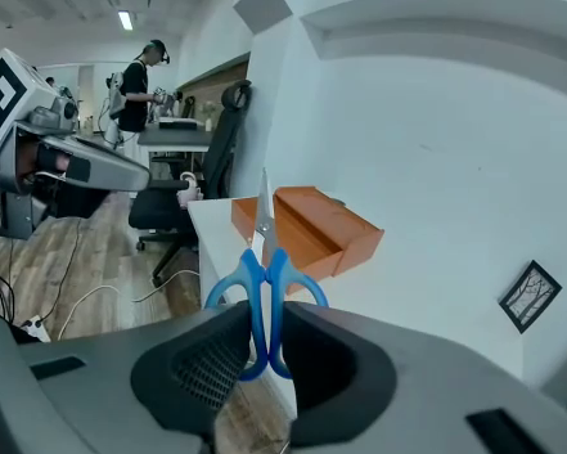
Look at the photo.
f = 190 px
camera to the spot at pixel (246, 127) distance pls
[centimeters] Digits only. 126.5
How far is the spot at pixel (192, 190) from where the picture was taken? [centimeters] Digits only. 129.1
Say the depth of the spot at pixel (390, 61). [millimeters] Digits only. 649
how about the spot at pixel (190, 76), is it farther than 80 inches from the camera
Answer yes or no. Yes.
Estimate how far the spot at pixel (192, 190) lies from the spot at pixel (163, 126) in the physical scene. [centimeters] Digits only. 157.4
